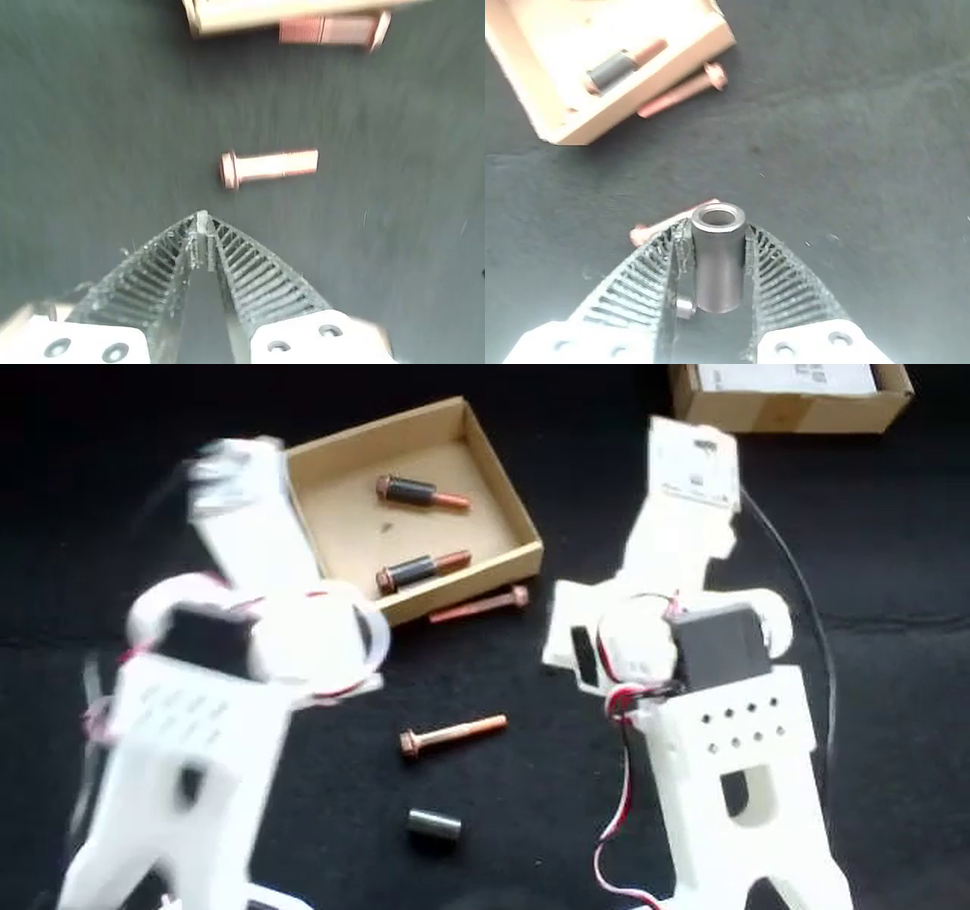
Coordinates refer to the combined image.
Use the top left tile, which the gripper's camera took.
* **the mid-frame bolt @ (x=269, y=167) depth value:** 0.23 meters
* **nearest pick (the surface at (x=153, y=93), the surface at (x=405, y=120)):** the surface at (x=153, y=93)
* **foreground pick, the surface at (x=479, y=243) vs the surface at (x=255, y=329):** the surface at (x=255, y=329)
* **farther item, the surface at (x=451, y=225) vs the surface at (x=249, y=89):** the surface at (x=451, y=225)
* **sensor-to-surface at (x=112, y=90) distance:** 0.20 meters
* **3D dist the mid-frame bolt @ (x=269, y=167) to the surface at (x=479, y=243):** 0.20 meters
